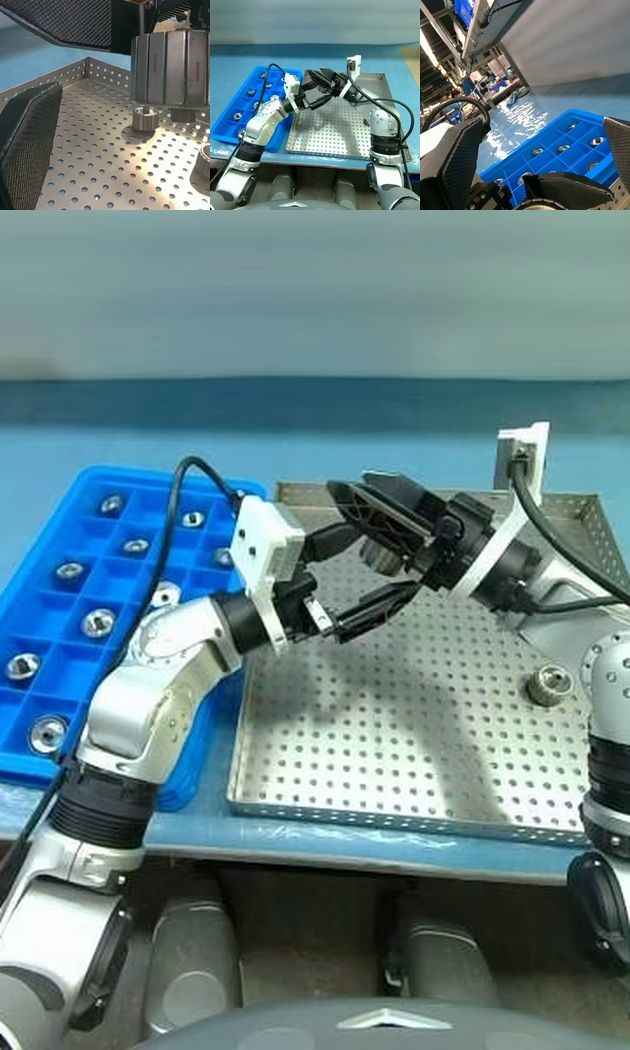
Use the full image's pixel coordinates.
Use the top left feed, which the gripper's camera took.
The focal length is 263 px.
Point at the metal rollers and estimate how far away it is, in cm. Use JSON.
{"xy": [144, 119], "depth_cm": 33.1}
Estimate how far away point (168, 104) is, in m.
0.081
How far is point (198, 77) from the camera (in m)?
0.080
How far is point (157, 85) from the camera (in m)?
0.084
